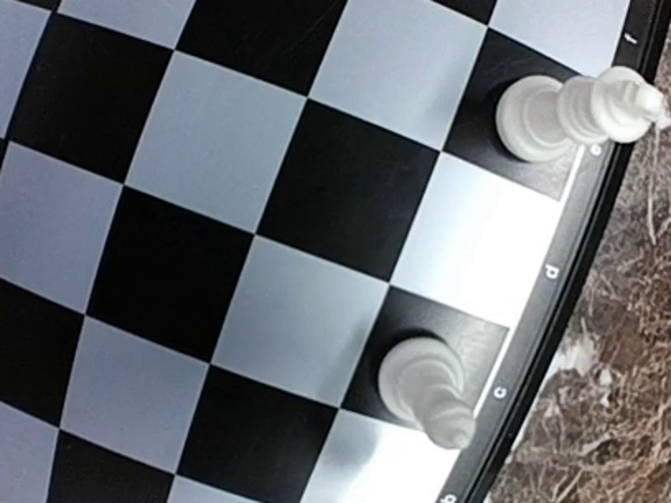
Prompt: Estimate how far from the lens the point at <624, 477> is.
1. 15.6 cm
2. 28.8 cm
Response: 1

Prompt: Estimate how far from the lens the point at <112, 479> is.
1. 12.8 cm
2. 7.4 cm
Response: 1

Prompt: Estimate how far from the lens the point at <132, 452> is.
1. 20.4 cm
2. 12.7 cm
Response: 2

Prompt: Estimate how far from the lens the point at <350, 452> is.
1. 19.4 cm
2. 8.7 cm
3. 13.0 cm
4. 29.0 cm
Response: 3

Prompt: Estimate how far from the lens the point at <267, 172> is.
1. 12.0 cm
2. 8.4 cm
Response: 1

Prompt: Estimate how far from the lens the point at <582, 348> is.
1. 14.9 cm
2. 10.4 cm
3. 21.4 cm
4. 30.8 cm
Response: 1

